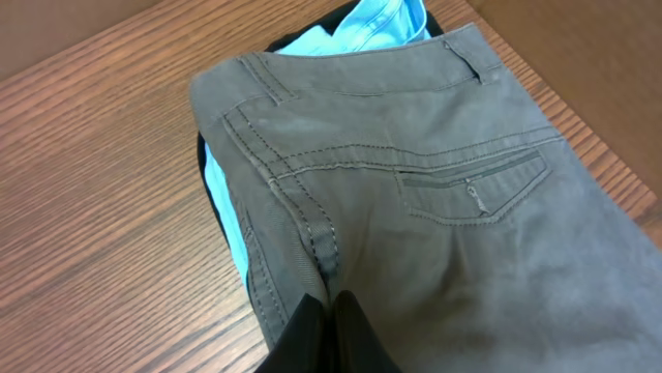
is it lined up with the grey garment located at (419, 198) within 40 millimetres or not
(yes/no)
No
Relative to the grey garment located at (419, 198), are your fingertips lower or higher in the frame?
In the frame, the fingertips appear lower than the grey garment located at (419, 198).
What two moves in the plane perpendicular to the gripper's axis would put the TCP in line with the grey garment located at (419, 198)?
Shift 5.8 centimetres to the right and 2.6 centimetres down.
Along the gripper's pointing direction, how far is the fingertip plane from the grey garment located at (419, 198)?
Around 12.1 centimetres to go.
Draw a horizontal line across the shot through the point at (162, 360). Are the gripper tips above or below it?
In the shot, the gripper tips are above the point at (162, 360).
